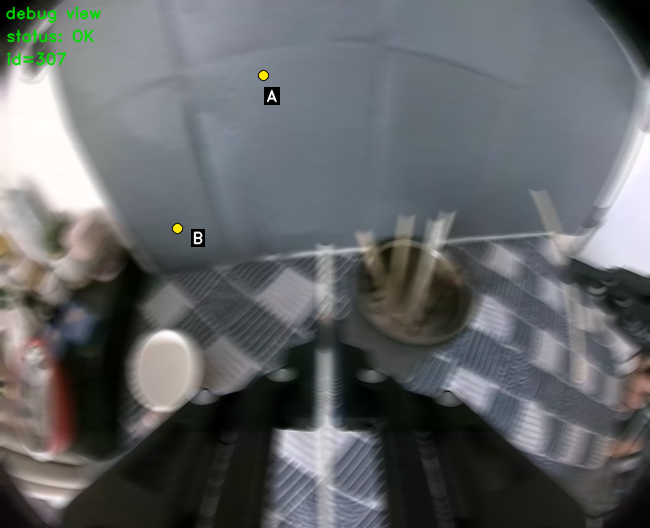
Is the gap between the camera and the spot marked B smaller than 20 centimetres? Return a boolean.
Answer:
false
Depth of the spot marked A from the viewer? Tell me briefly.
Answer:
The camera sees the spot marked A at a depth of 18.6 centimetres.
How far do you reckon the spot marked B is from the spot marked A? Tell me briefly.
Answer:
Straight-line distance, the spot marked B to the spot marked A: 24.7 centimetres.
